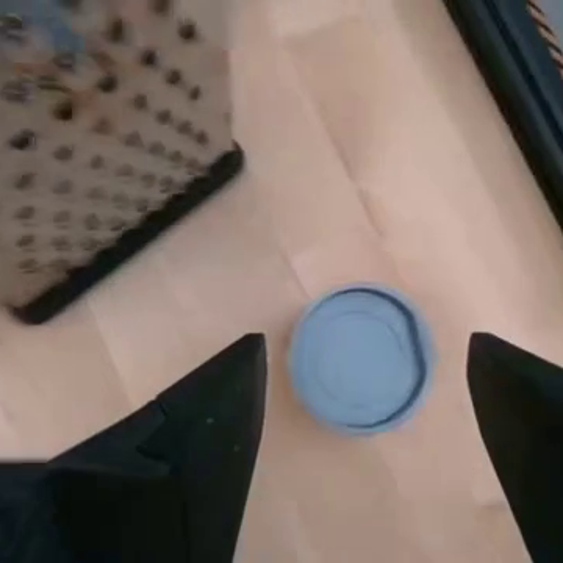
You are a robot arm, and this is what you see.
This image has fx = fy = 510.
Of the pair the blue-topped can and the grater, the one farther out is the blue-topped can.
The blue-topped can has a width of 6.5 centimetres.
